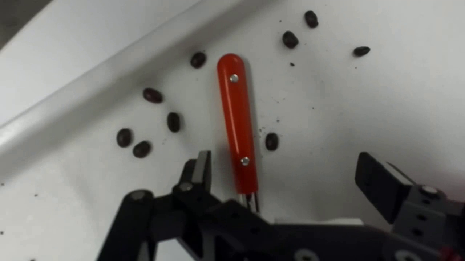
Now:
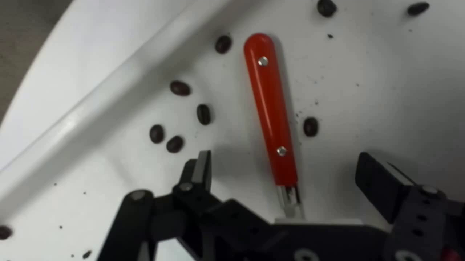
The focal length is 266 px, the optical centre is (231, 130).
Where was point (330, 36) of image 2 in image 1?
[292, 64]
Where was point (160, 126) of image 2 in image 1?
[128, 130]
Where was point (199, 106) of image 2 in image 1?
[170, 113]
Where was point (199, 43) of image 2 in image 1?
[176, 56]
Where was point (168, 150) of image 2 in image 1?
[135, 155]
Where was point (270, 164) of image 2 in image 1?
[233, 174]
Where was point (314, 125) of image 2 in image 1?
[274, 140]
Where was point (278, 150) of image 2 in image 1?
[242, 160]
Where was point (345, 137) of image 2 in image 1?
[301, 153]
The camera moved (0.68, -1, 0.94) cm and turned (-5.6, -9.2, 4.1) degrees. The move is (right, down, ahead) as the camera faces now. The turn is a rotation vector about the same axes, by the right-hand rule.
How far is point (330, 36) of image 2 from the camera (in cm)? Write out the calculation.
In image 1: (292, 64)
Lens distortion: small
With the camera's turn undone = (292, 64) rotated by (5.6, 9.2, -4.1) degrees = (335, 25)
Shift in y = 25 − 36 = -11 px
Pixels from centre = 25 − 130 = -105 px
Depth = (focal length × move down − pixels from centre × move ahead) / shift = (266 × (-1) − (-105) × 0.94) / (-11) = (-266 − (-98.7)) / (-11) = -167.3 / (-11) = 15.2 cm
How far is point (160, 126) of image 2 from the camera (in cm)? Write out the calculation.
In image 1: (128, 130)
Lens distortion: small
With the camera's turn undone = (128, 130) rotated by (5.6, 9.2, -4.1) degrees = (174, 110)
Shift in y = 110 − 126 = -16 px
Pixels from centre = 110 − 130 = -20 px
Depth = (focal length × move down − pixels from centre × move ahead) / shift = (266 × (-1) − (-20) × 0.94) / (-16) = (-266 − (-18.8)) / (-16) = -247.2 / (-16) = 15.4 cm
